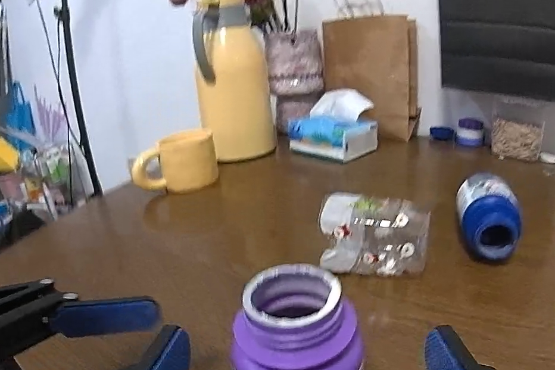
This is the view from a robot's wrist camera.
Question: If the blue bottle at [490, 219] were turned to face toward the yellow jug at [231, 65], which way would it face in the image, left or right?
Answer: left

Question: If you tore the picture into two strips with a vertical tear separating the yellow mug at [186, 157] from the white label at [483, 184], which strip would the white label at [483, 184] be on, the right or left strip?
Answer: right

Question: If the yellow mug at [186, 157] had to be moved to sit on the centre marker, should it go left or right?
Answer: right

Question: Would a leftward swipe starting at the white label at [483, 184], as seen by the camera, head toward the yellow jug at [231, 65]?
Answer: yes

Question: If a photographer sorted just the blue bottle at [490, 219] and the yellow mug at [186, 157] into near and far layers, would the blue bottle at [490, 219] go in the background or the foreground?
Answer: the foreground

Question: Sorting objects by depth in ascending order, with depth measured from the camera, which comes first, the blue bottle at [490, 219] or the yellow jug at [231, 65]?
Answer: the blue bottle

